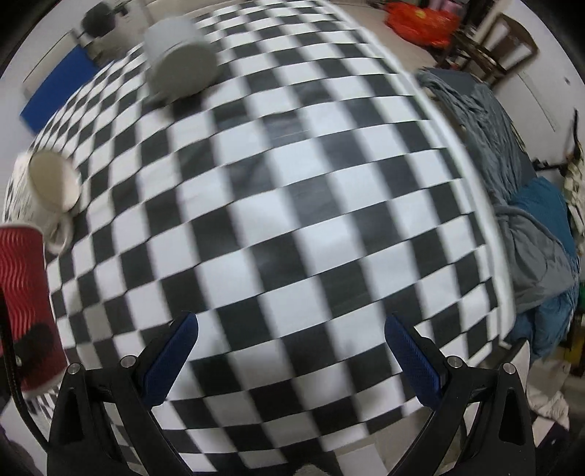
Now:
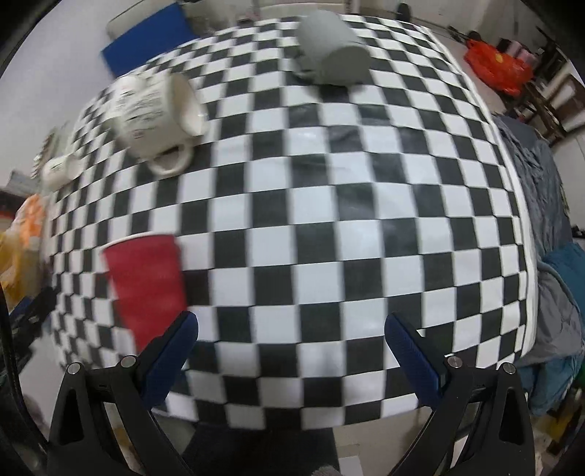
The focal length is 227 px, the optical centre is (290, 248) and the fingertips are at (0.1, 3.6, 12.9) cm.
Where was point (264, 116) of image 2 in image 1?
[122, 163]
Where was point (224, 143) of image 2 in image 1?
[93, 206]
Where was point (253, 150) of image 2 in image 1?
[115, 205]
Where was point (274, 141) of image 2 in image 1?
[132, 188]
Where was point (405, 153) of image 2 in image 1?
[272, 148]
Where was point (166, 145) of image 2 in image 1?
[49, 226]
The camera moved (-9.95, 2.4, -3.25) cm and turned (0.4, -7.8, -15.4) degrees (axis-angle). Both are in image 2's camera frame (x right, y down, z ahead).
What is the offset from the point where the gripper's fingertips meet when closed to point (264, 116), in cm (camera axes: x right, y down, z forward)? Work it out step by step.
Match in image 1: (122, 163)
Lens distortion: too large to triangulate
Depth by eye ≈ 24.5 cm
Right of the camera ≈ -3.2 cm
Down from the camera ≈ -16.1 cm
Offset = (right, down, depth) − fingertips = (-3.2, -16.1, 24.5) − (0.1, 3.6, 12.9) = (-3.3, -19.7, 11.6) cm
Between the fingers? no
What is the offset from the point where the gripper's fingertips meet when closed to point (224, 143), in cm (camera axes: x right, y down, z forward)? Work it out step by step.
Match in image 1: (93, 206)
Lens distortion: too large to triangulate
Depth by eye ≈ 24.5 cm
Right of the camera ≈ -8.0 cm
Down from the camera ≈ -12.6 cm
Offset = (right, down, depth) − fingertips = (-8.0, -12.6, 24.5) − (0.1, 3.6, 12.9) = (-8.1, -16.2, 11.6) cm
Between the fingers? no
